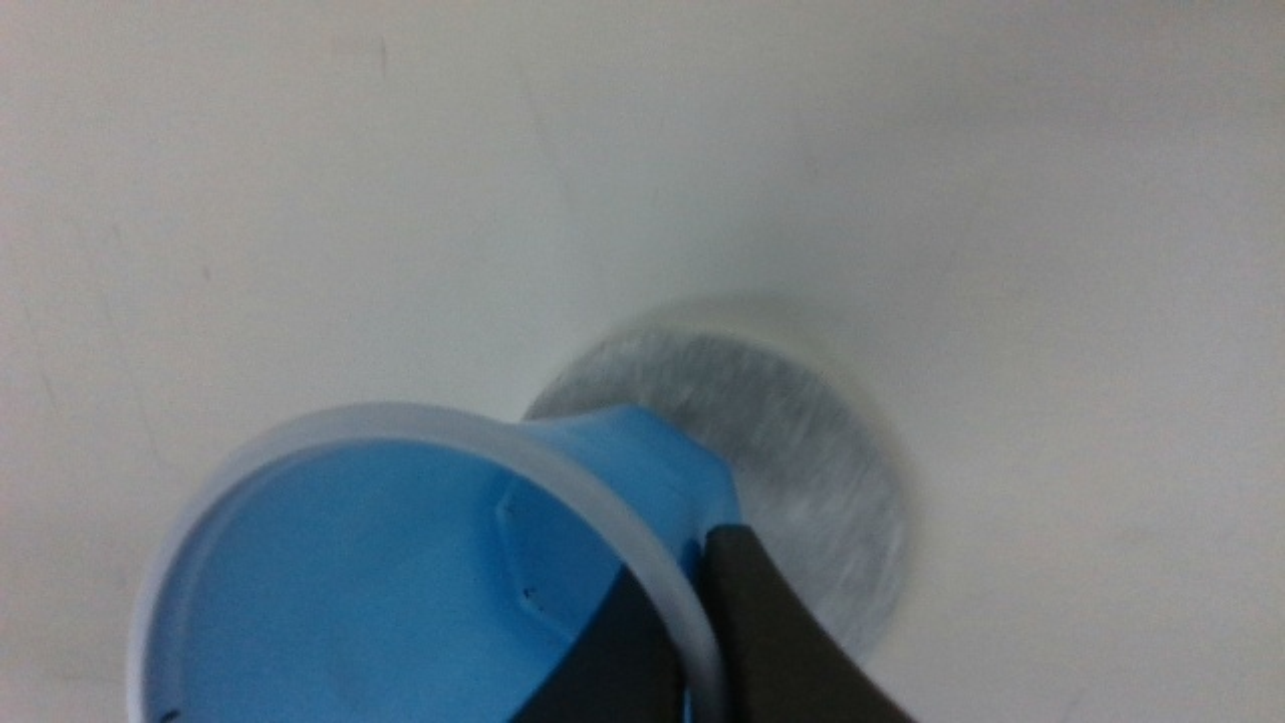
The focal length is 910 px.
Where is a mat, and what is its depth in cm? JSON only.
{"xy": [804, 442], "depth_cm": 19.1}
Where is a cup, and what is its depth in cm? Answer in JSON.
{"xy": [404, 585], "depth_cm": 17.3}
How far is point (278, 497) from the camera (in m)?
0.183
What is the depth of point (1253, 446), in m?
0.174
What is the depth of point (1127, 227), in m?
0.180
